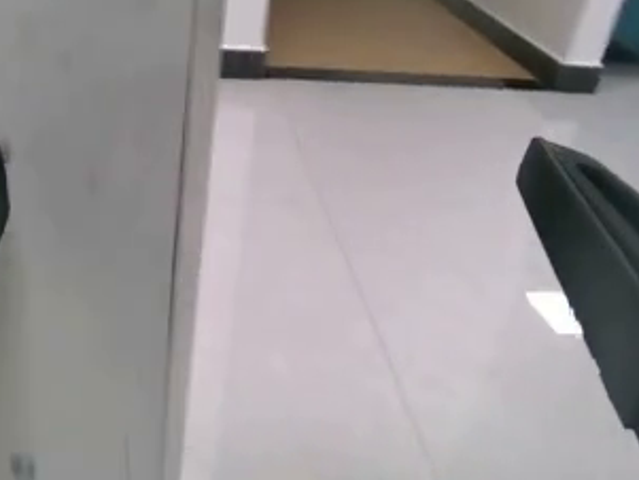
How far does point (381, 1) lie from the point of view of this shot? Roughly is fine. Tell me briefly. Roughly 2.2 m from the viewpoint.
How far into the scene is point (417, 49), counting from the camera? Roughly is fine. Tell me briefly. About 1.9 m from the camera.
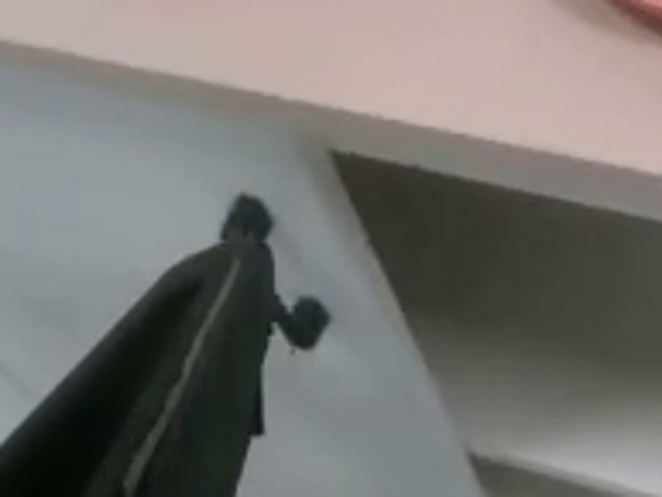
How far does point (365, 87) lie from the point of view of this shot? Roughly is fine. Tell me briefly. Roughly 0.4 m from the viewpoint.
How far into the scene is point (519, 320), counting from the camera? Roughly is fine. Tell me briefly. About 0.8 m from the camera.
